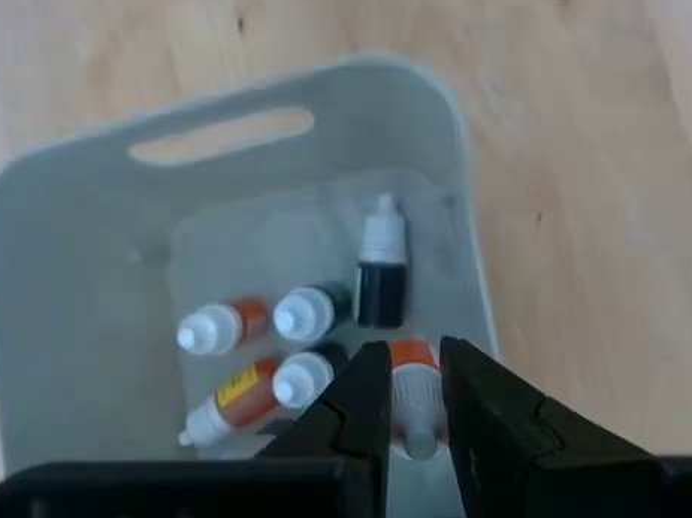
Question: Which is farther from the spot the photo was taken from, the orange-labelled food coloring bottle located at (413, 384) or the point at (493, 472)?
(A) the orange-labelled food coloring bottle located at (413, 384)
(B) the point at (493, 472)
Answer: A

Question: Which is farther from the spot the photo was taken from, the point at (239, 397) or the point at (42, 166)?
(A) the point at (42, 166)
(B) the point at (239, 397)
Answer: B

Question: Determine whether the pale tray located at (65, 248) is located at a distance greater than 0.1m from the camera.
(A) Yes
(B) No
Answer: A

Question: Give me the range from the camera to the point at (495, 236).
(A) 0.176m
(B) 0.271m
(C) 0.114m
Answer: A

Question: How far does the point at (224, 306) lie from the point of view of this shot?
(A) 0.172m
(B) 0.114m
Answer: A

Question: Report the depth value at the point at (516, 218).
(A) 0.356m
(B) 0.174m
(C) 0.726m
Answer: B

